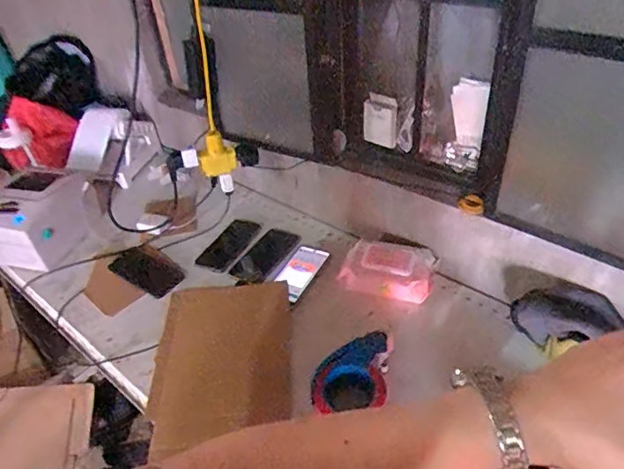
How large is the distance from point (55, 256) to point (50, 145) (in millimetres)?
372

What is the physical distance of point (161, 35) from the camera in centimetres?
135.1

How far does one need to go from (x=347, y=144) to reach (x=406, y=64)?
7.97 inches

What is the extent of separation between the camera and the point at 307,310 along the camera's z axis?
0.931m

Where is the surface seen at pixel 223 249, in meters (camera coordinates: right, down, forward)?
(-0.205, 0.034, 1.133)

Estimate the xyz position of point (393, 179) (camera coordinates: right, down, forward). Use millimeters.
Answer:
(172, -116, 1031)

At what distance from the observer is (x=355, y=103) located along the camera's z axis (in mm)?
1011

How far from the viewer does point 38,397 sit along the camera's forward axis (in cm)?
172.3

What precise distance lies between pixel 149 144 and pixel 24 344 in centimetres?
83.0

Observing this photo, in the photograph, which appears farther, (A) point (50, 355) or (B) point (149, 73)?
(A) point (50, 355)

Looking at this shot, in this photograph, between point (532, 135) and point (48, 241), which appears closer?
point (532, 135)

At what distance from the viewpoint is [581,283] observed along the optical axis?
0.782 meters

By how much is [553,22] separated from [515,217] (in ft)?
0.942

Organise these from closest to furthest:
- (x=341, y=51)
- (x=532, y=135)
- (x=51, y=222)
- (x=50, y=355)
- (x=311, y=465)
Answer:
(x=311, y=465), (x=532, y=135), (x=341, y=51), (x=51, y=222), (x=50, y=355)

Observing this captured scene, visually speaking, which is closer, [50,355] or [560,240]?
[560,240]

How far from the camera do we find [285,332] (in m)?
0.906

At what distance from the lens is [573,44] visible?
606mm

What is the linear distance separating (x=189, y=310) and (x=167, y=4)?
813 millimetres

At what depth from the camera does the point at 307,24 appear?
86.9 cm

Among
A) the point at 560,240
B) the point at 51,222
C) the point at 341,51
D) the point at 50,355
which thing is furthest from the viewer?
the point at 50,355

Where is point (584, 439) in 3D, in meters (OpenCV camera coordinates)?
(0.134, 0.101, 0.241)

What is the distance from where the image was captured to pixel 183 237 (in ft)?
3.881

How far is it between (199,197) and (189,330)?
38.3 centimetres
